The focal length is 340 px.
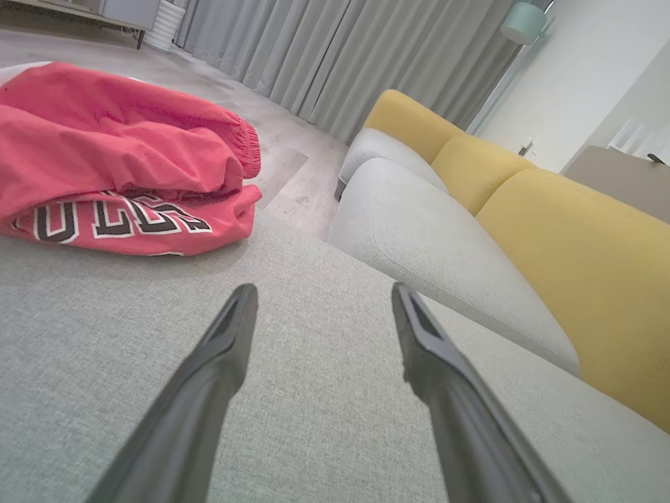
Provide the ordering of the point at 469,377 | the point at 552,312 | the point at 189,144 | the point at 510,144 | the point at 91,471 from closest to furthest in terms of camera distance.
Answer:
1. the point at 469,377
2. the point at 91,471
3. the point at 189,144
4. the point at 552,312
5. the point at 510,144

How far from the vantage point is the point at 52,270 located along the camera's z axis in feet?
0.68

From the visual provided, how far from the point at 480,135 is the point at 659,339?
9.010 feet

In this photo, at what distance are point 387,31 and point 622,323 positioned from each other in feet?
10.87

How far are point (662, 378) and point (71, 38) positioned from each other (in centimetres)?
285.8

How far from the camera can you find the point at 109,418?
156 millimetres

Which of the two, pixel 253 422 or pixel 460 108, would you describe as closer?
pixel 253 422

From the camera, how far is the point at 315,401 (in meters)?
0.22

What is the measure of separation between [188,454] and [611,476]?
1.421 ft

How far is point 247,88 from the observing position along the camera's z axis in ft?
10.86

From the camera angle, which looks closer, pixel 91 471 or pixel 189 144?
pixel 91 471

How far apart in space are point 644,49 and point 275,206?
1.92 m

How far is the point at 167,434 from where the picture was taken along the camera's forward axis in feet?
0.19

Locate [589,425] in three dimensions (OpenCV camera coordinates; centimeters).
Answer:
(29.0, 19.8, 37.9)

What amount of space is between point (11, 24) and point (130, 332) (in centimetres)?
233.0

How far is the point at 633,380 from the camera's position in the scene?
685mm

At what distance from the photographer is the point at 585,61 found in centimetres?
208.9

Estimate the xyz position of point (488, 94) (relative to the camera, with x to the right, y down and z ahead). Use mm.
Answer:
(1481, -1518, 3388)

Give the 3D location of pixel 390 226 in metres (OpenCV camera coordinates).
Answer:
(0.122, -0.054, 0.761)

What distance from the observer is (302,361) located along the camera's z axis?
0.799 feet

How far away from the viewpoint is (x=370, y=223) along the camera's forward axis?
2.545 feet

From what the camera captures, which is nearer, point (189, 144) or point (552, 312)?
point (189, 144)

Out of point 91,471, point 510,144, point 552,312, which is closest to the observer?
point 91,471
